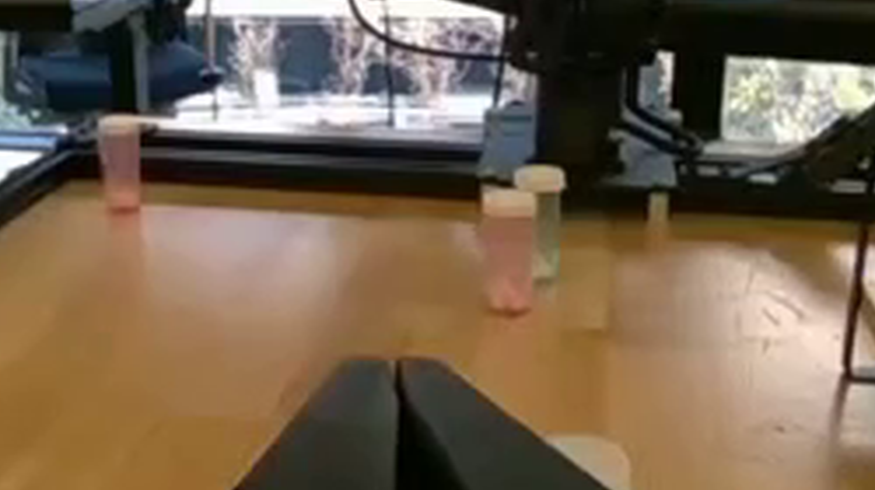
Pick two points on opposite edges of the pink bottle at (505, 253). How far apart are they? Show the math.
Physical size: about 6.6 cm
Endpoints: (502, 313), (510, 191)
Size in the image = sqrt((510 - 502)^2 + (313 - 191)^2) = 122 px
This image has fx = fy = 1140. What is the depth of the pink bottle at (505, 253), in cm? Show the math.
Depth = focal length * physical size / size in the image = 1140 * 6.6 / 122 = 61.7 cm
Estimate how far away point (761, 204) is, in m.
0.726
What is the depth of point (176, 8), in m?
2.409
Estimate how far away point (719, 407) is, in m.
0.491
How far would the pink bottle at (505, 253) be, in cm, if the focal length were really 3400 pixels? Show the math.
Depth = focal length * physical size / size in the image = 3400 * 6.6 / 122 = 183.9 cm
